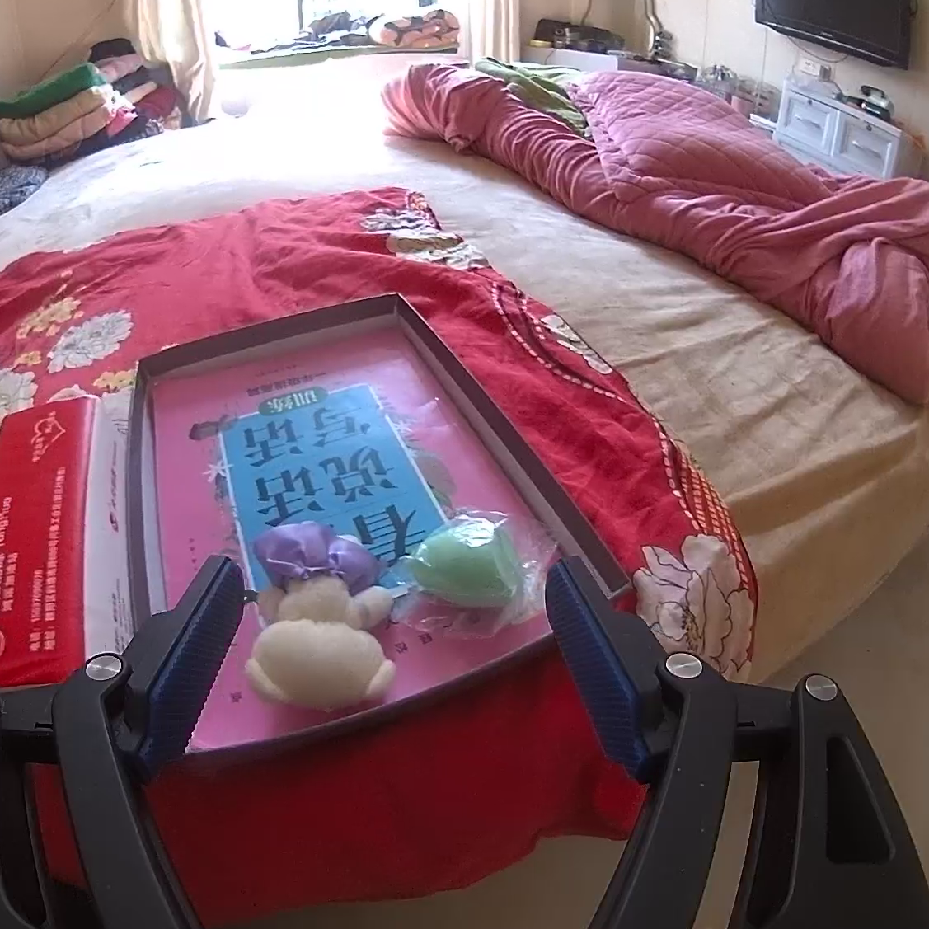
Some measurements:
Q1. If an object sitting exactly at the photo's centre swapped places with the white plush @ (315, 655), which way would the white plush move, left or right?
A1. Right

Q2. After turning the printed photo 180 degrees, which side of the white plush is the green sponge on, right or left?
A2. Left

